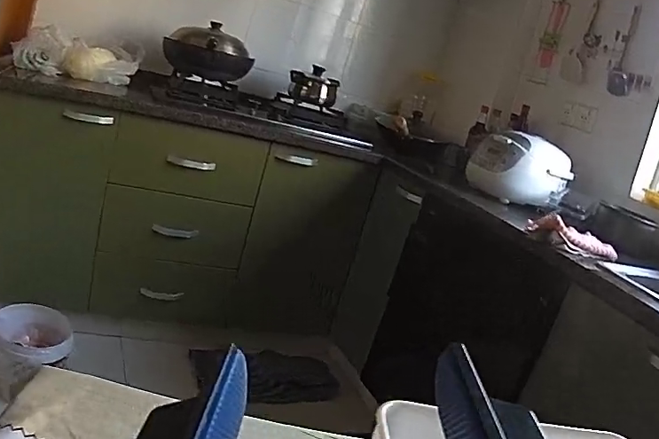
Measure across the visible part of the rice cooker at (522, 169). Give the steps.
Real size ≈ 30.2 cm
Opposite edges: (477, 147), (565, 191)
Size in the image = √((565 - 477)² + (191 - 147)²) = 98 px
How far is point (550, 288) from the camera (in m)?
1.120
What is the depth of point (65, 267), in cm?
153.0
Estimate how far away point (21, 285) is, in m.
1.494
